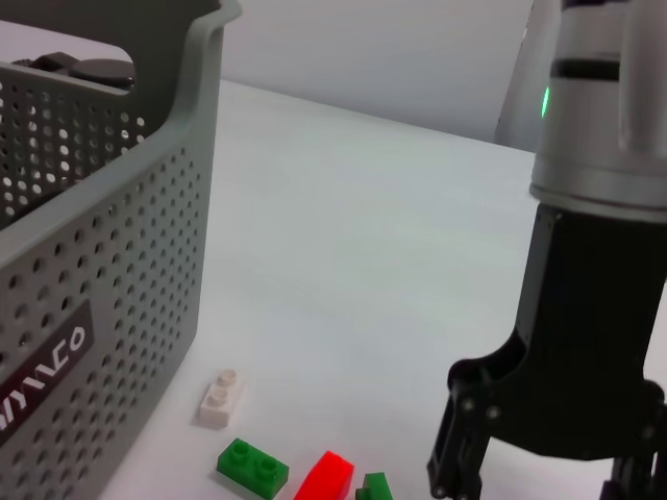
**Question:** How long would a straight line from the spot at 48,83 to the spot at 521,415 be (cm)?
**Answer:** about 30.1 cm

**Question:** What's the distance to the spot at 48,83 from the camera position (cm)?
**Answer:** about 35.8 cm

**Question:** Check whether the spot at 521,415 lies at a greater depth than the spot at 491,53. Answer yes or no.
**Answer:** no

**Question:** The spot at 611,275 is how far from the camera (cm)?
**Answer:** about 20.7 cm

